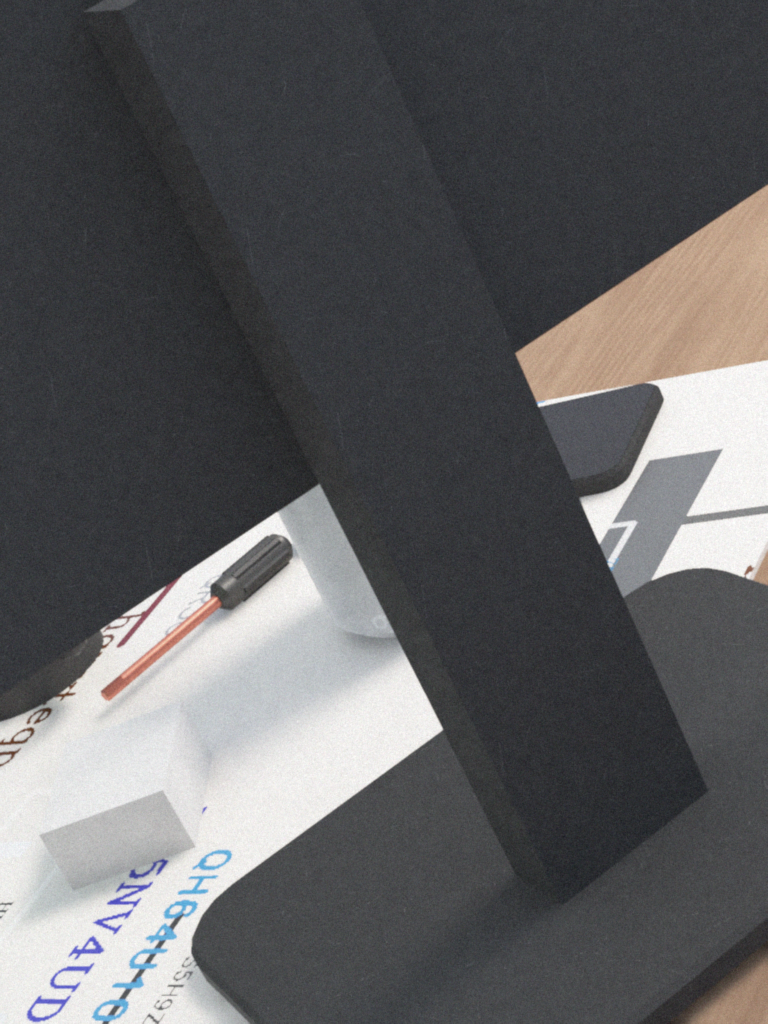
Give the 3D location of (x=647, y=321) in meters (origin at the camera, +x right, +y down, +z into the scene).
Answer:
(0.120, -0.087, 0.927)

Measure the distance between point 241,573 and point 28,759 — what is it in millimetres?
115

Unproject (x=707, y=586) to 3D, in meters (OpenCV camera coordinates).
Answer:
(0.108, 0.025, 0.680)

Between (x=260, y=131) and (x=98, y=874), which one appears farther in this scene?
(x=98, y=874)

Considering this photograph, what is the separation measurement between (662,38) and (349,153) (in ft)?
0.382

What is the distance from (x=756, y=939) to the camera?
52.8cm

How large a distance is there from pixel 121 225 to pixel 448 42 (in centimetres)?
10.1

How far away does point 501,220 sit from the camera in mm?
544

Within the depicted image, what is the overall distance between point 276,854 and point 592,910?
129 millimetres

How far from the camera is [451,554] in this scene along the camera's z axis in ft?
1.725

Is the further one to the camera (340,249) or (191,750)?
(191,750)

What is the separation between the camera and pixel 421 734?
695mm

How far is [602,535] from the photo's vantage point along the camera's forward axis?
30.06 inches

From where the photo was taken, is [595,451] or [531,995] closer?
[531,995]

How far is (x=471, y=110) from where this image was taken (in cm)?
53.4

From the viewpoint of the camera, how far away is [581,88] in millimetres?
548

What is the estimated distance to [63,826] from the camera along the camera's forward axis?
691 mm
